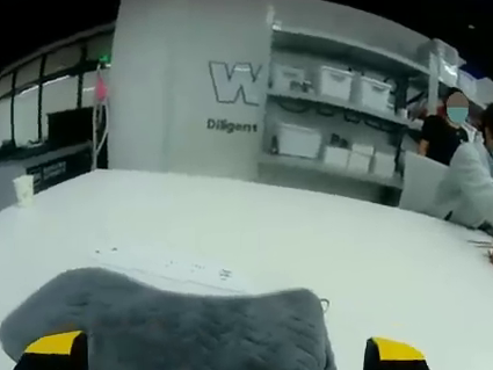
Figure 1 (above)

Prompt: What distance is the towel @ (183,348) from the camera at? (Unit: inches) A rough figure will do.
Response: about 7 in

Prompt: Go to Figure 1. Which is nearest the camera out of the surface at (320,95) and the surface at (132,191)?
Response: the surface at (132,191)

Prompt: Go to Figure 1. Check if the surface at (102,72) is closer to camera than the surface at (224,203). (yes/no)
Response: no

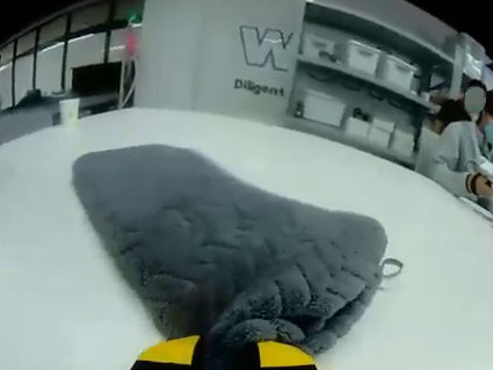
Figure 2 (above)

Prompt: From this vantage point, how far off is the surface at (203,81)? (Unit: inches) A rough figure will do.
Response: about 98 in

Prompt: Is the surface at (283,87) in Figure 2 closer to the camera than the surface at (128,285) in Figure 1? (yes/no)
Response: no

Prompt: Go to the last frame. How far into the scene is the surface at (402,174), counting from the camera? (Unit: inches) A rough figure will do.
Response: about 29 in

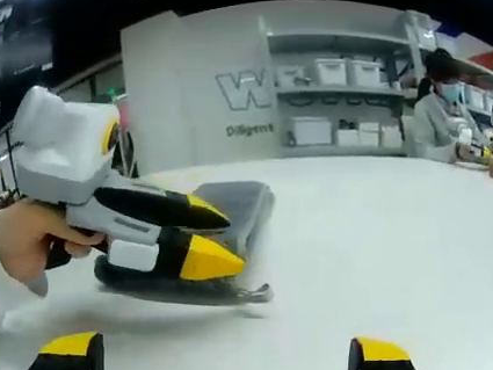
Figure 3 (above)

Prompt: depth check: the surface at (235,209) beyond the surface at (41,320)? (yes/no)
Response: yes

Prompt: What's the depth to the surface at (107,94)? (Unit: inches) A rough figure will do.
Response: about 127 in

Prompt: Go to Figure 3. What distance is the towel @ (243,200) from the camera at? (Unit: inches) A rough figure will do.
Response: about 15 in

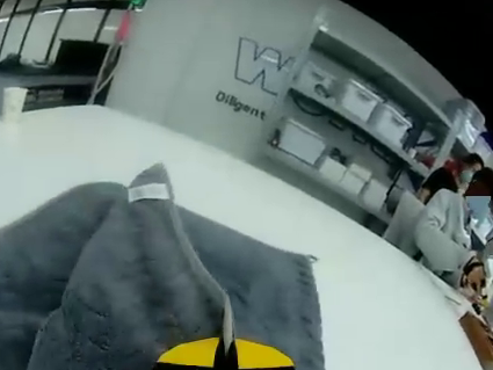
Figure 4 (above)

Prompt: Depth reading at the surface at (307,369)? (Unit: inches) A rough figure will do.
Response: about 7 in

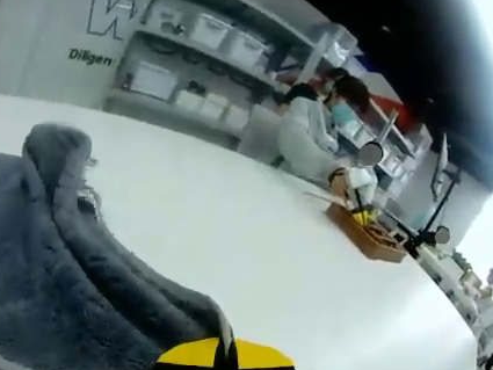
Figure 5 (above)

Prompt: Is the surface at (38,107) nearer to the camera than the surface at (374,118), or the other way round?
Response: the surface at (38,107)

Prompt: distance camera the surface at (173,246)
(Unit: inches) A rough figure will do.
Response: about 12 in

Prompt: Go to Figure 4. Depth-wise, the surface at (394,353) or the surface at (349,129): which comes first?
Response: the surface at (394,353)

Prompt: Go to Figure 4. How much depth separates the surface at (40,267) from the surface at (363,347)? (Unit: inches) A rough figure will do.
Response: about 4 in

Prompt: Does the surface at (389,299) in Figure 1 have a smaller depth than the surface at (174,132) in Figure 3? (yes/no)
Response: yes

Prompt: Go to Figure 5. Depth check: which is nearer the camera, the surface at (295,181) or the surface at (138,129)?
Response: the surface at (138,129)

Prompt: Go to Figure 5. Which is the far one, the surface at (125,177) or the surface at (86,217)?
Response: the surface at (125,177)

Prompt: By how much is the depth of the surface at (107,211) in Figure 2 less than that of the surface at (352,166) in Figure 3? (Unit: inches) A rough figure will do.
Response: 24 in

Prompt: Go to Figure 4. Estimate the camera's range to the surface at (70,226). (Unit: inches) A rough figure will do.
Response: about 8 in

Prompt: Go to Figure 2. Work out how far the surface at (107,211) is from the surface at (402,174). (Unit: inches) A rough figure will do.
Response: about 34 in

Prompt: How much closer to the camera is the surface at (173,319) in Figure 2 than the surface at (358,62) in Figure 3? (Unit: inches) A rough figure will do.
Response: 69 in

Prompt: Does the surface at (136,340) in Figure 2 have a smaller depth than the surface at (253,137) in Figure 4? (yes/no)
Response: yes

